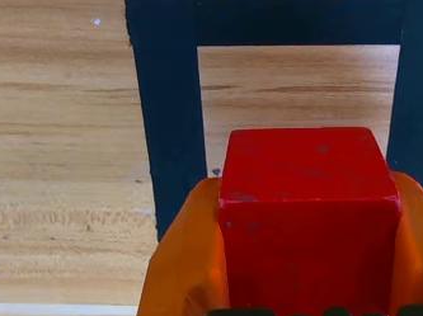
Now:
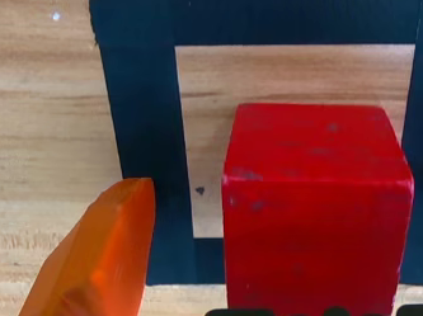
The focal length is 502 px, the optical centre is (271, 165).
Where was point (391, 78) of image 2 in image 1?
[380, 73]
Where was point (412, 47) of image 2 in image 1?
[397, 47]
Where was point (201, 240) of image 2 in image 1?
hidden
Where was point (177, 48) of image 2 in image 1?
[199, 48]
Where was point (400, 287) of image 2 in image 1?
hidden
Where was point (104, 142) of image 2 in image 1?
[134, 129]
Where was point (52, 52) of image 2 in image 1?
[92, 52]
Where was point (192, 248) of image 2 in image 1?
hidden
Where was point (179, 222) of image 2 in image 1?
hidden
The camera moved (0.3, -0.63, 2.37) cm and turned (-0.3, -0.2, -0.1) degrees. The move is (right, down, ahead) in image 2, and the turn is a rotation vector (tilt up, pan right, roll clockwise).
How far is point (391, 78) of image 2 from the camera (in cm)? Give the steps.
Match in image 1: (380, 73)
Lens distortion: small
Corrected for the turn = (380, 73) rotated by (0.3, 0.2, 0.1) degrees = (382, 70)
Disparity in x = 382 - 391 = -9 px, too small to triangulate
Estimated depth: about 13.3 cm
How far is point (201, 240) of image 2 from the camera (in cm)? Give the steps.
Match in image 1: hidden, so can't triangulate
Estimated depth: about 16.1 cm
